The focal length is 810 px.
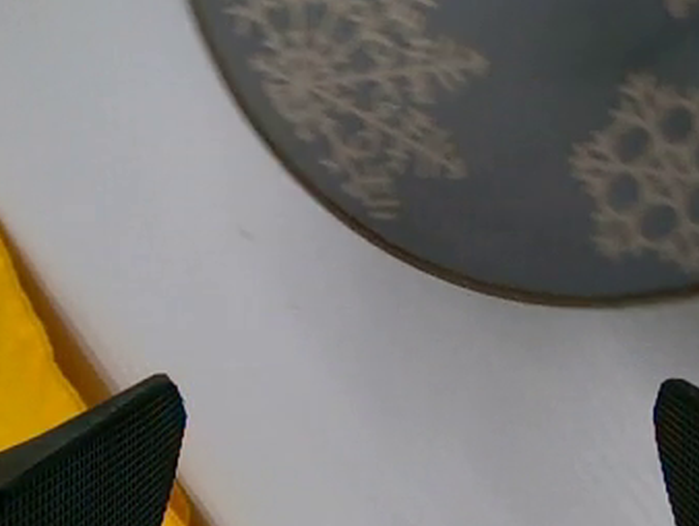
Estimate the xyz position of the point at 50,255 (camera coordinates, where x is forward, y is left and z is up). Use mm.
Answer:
(324, 114, 2)

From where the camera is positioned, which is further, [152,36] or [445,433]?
[152,36]

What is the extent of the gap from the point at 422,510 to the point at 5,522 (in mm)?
172

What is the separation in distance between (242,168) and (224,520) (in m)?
0.134

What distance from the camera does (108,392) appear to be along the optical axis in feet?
1.061

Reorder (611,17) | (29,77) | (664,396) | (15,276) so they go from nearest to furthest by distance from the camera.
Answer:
(664,396)
(611,17)
(29,77)
(15,276)

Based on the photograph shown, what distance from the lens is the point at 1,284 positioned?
1.111 ft

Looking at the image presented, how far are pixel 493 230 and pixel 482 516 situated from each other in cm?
9.3

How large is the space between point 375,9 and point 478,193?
52 millimetres

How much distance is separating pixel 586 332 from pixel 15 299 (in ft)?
0.770

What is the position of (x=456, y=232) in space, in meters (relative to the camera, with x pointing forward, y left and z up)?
(0.191, -0.025, 0.007)

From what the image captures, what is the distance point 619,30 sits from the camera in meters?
0.166

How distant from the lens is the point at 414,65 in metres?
0.195

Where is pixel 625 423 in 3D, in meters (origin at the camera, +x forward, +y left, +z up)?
(0.198, -0.070, -0.041)

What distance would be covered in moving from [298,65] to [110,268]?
0.131 meters

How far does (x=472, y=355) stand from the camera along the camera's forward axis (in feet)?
0.723

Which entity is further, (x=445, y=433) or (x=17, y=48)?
(x=17, y=48)

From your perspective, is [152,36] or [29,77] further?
[29,77]

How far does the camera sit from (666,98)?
16.2 cm

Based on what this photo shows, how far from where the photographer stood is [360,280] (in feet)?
0.779

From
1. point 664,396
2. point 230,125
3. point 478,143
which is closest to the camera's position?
point 664,396

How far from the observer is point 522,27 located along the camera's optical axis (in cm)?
17.9

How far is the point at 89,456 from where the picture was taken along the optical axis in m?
0.112
